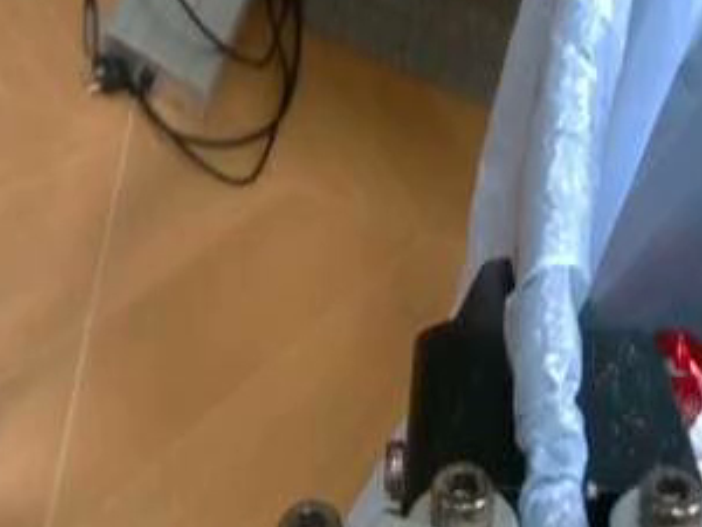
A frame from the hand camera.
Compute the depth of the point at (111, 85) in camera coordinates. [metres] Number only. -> 0.982
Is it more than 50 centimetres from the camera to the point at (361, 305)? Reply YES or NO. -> YES
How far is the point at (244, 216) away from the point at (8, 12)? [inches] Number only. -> 13.1
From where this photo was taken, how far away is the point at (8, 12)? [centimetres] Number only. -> 99.0
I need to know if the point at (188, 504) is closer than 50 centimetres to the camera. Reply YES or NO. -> NO
